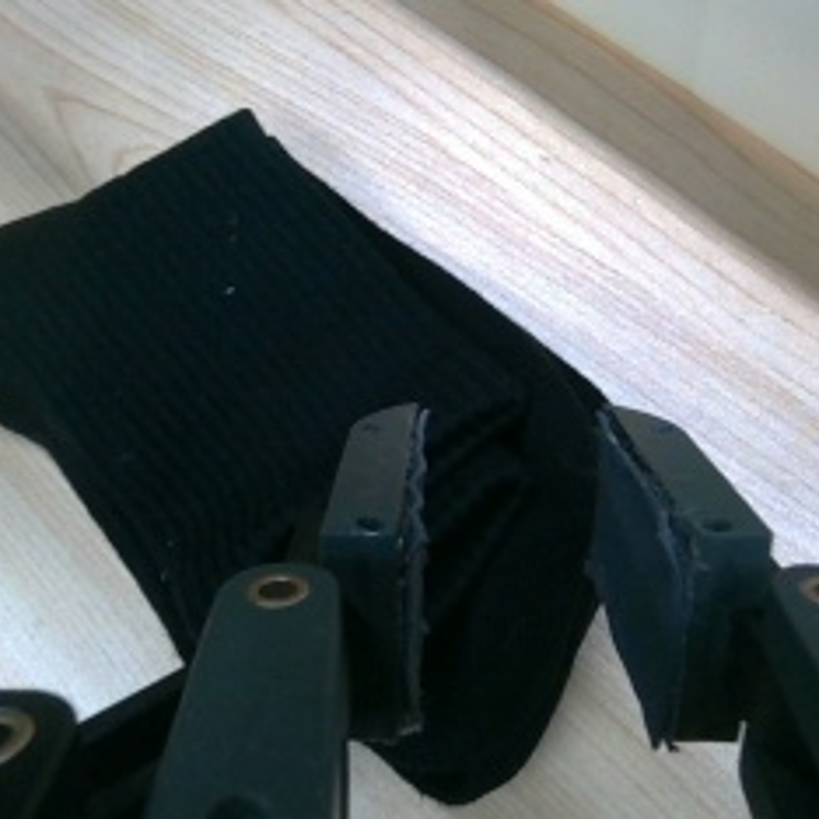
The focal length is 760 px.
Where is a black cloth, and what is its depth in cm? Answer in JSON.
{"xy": [180, 323], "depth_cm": 16.1}
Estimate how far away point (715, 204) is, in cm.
16.8
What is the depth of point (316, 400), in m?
0.149
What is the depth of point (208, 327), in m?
0.160
